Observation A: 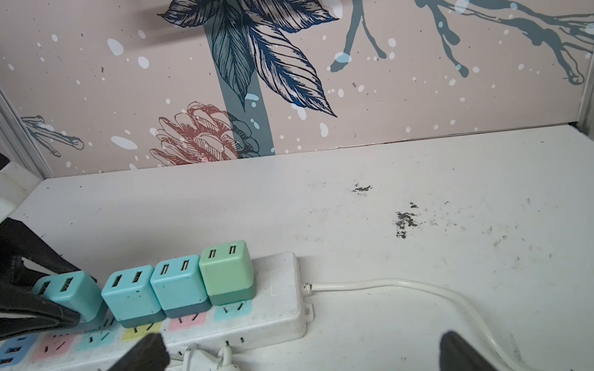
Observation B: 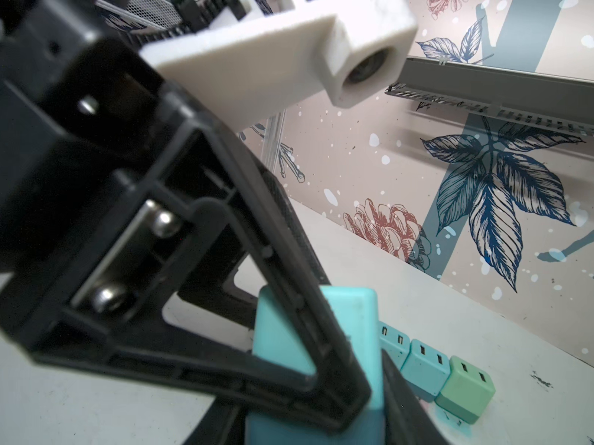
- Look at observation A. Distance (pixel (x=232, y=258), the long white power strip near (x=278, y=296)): 5.5 cm
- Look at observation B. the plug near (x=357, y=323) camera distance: 8.2 cm
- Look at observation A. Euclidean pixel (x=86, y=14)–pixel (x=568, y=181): 84.5 cm
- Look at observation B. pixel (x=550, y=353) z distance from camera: 42.3 cm
